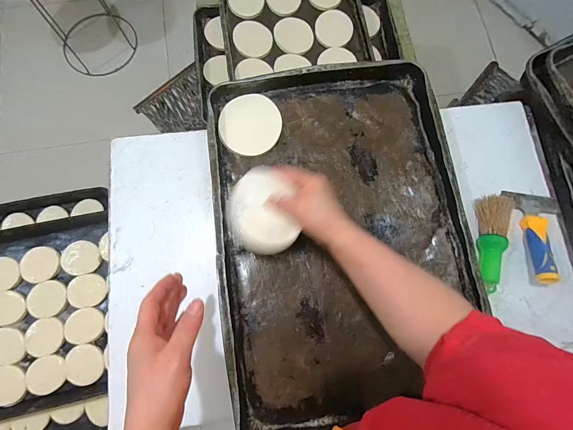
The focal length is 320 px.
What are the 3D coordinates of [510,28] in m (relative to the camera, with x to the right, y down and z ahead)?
(0.888, -0.740, 1.283)

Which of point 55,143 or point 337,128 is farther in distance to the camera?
point 55,143

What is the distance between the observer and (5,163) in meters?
1.369

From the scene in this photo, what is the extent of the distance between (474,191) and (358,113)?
0.250 metres

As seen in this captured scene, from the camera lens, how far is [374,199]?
57.0 cm

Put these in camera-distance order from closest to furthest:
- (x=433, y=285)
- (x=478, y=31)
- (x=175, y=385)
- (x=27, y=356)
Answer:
(x=175, y=385) → (x=433, y=285) → (x=27, y=356) → (x=478, y=31)

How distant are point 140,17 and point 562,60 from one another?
61.19 inches

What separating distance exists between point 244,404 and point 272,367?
0.212 ft

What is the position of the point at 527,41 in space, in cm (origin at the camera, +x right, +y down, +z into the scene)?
(93.4, -67.5, 125.8)

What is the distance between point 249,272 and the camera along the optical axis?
0.529 m

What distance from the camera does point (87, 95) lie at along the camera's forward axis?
1510 mm

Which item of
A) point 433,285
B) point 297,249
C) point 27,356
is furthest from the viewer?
point 27,356

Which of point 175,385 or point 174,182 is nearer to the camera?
point 175,385

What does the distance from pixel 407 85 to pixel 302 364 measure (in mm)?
517

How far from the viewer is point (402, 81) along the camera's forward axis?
591 millimetres

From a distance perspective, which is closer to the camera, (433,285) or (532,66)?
(433,285)

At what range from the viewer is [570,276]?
0.536m

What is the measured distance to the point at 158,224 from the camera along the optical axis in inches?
21.48

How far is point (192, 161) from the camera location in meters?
0.570

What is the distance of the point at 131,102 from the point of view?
1506mm

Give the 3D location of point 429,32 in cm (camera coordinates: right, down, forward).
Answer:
(68.6, -87.6, 154.6)

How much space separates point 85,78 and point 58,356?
4.125 feet

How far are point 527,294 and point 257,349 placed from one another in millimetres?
457
